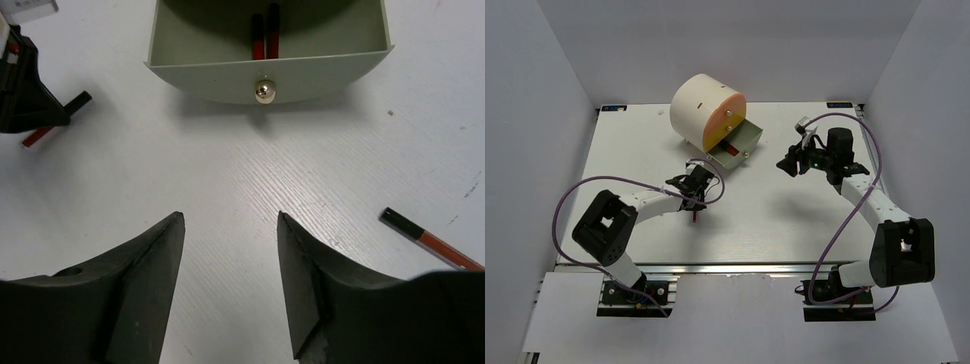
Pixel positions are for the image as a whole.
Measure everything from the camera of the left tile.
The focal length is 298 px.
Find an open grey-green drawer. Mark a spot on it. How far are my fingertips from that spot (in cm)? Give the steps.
Where the fingertips would meet: at (230, 219), depth ≈ 14.9 cm
Open grey-green drawer: at (326, 69), depth ≈ 26.5 cm
Ahead = object depth - fingertip depth = 26.5 - 14.9 = 11.6 cm
Right of the fingertips ≈ 8.1 cm
Down from the fingertips ≈ -12.2 cm
Distance = sqrt(ahead^2 + right^2 + down^2) = sqrt(11.6^2 + 8.1^2 + (-12.2)^2) = 18.7 cm
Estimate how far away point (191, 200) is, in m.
0.330
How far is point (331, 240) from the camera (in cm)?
29.8
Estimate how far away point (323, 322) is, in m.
0.071
